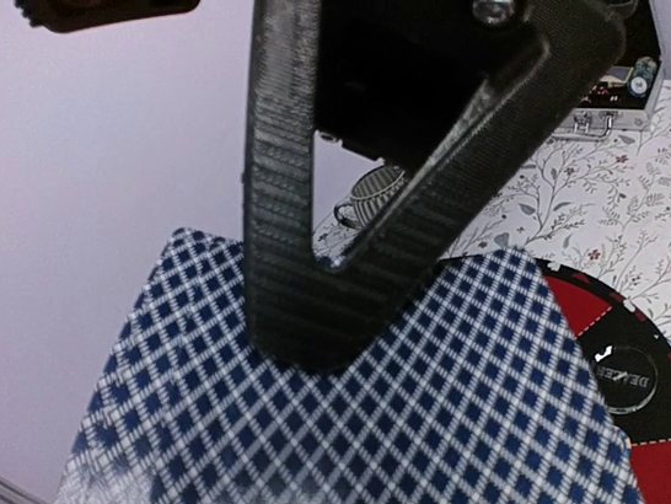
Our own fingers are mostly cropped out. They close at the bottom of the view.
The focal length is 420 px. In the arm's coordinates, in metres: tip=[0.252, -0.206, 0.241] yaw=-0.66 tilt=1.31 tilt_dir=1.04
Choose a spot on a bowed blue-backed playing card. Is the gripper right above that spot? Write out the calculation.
Bowed blue-backed playing card: pixel (459, 460)
Where the gripper would land: (370, 501)
Offset right in the picture ~ 0.034 m
Offset up in the picture ~ -0.013 m (as if seen from straight overhead; perspective puts the point's pixel above the landing spot)
Picture right, in the arm's axes = (cos(yaw), sin(yaw)) = (cos(-0.66), sin(-0.66)) = (0.790, -0.613)
Picture up, in the arm's axes = (-sin(yaw), cos(yaw)) = (0.613, 0.790)
Move = offset right * picture right + offset up * picture up = 0.034 * (0.790, -0.613) + (-0.013) * (0.613, 0.790) = (0.019, -0.031) m
Target = tip + move = (0.252, -0.206) + (0.019, -0.031) = (0.271, -0.237) m
Length of the move = sqrt(0.019**2 + (-0.031)**2) = 0.036 m
Lined up (within 0.02 m)? 0.036 >= 0.02, so no
